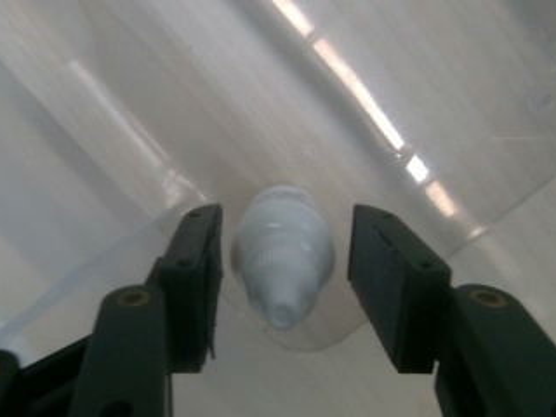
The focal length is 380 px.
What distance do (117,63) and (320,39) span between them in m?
0.080

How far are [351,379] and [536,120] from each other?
0.134 m

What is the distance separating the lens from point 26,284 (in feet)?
0.539

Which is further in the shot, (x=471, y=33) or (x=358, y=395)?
(x=358, y=395)

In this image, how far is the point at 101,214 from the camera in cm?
15.8

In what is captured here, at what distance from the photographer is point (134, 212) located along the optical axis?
0.520 feet

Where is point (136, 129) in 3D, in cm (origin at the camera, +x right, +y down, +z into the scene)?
(-5.8, -3.2, 15.1)

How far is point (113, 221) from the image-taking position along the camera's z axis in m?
0.159

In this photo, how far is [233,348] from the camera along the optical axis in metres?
0.173

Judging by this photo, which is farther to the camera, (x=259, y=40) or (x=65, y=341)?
(x=65, y=341)

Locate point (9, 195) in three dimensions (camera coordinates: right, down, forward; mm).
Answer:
(-117, -6, 156)

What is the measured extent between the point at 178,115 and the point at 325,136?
60 mm

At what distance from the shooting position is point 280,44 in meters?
0.146

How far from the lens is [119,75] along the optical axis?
0.147 m

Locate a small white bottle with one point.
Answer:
(284, 252)

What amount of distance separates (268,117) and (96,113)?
0.070 meters

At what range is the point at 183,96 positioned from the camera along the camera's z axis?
0.488 ft
